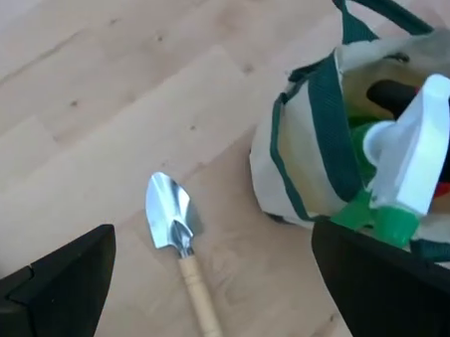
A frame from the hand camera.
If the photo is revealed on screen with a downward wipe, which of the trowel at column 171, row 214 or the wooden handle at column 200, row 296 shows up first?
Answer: The trowel.
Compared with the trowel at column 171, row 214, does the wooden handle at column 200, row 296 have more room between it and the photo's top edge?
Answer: Yes.
